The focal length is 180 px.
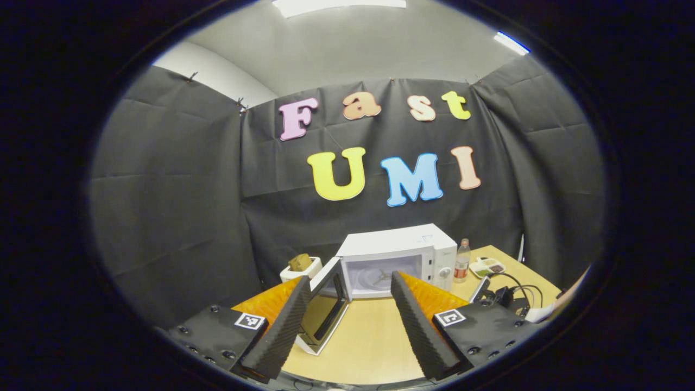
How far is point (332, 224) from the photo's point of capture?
3.363 feet

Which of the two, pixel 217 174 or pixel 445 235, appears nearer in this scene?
pixel 445 235

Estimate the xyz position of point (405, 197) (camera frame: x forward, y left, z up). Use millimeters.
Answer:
(993, -353, 10)

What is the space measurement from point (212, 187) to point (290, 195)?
1.661 ft

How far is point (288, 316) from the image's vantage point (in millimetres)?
76

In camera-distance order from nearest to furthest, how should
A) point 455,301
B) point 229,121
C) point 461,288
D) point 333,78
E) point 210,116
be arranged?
1. point 455,301
2. point 461,288
3. point 210,116
4. point 229,121
5. point 333,78

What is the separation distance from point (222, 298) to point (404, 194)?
131.1cm

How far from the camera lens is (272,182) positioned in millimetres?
1037

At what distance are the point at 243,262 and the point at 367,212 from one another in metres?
0.863

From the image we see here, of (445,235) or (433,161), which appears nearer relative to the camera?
(445,235)

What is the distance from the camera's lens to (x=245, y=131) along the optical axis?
107.1 cm

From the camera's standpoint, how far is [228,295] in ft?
2.259

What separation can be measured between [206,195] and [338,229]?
2.717ft

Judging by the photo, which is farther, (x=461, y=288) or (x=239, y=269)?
(x=239, y=269)

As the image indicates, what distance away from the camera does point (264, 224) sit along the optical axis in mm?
1024

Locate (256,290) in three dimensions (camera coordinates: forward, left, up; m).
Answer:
(0.893, 0.603, -0.698)

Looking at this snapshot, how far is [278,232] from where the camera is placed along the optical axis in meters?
1.036

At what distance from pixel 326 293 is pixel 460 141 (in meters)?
1.256

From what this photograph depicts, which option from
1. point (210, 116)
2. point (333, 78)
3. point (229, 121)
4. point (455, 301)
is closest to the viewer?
point (455, 301)

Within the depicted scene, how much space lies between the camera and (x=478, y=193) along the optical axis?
3.013 ft

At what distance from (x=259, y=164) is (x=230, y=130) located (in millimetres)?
402

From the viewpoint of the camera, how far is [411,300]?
8.9cm

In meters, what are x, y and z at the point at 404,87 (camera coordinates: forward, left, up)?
(1.026, -0.450, 0.983)
